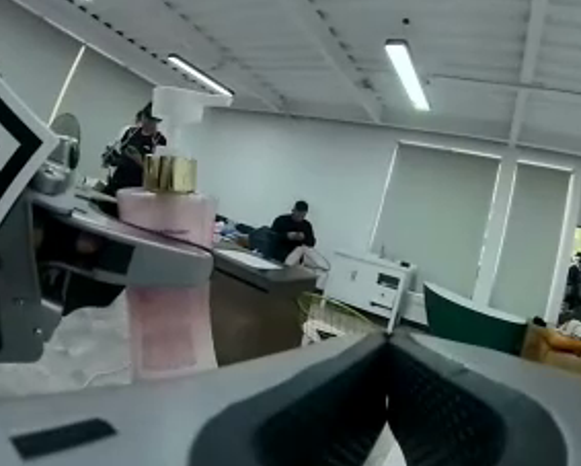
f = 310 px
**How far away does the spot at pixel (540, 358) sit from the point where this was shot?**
211.2 cm

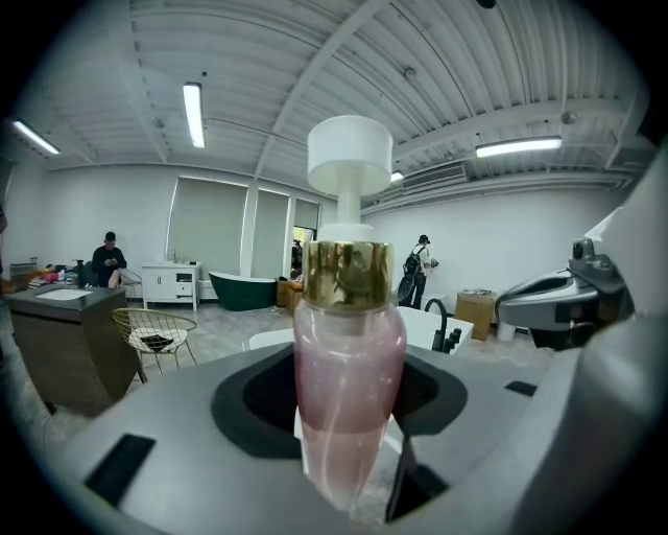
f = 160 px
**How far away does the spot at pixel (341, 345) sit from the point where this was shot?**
8.1 cm

